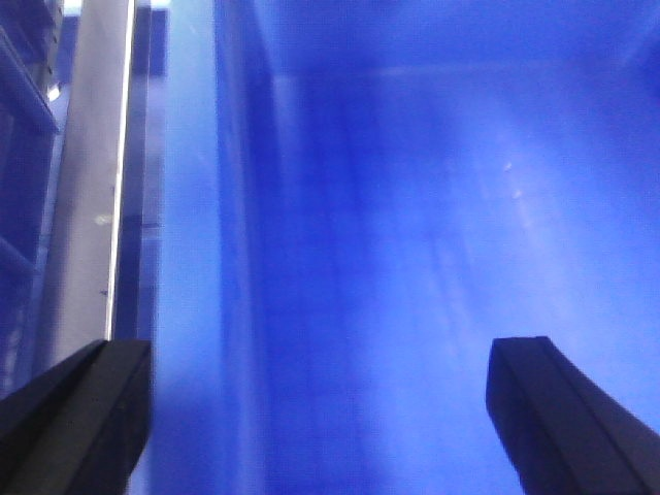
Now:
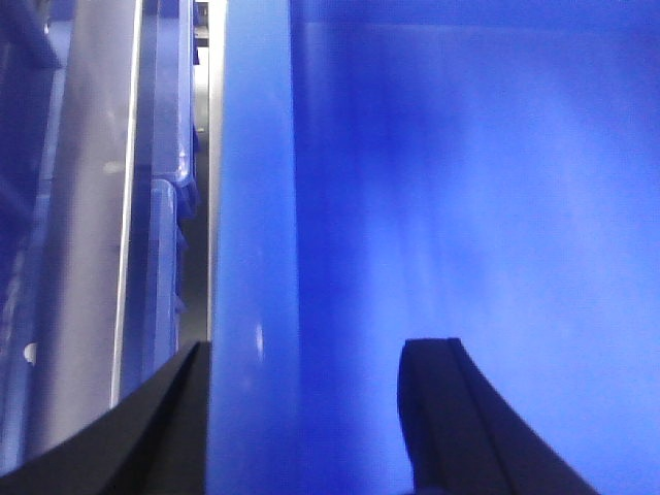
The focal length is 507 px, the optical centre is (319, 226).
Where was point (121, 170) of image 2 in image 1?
[109, 221]
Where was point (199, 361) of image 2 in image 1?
on the gripper
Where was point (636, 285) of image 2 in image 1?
[594, 305]
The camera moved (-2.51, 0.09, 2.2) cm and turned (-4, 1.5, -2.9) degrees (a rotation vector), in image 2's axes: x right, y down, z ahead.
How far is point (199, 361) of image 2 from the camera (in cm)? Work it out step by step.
In image 1: it moves with the camera, so can't triangulate
Estimated depth ≈ 10.4 cm
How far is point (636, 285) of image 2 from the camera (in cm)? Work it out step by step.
In image 1: (594, 305)
Lens distortion: small
Corrected for the turn = (594, 305) rotated by (4, -1.5, 2.9) degrees = (571, 281)
Disparity in x = 571 - 636 = -65 px
Pixels from centre = 571 - 319 = 252 px
Depth = (focal length · move right - pixels from centre · move ahead) / disparity = (507 · (-2.51) - 252 · 2.2) / (-65) = (-1272.57 - 554.4) / (-65) = -1826.97 / (-65) = 28.1 cm
